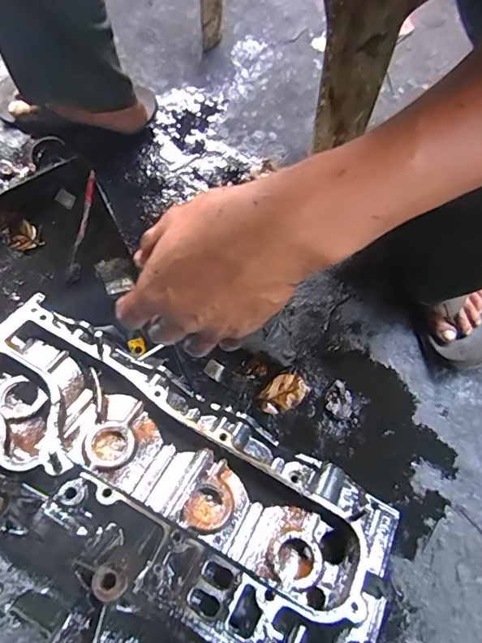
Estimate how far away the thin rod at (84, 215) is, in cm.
74.4
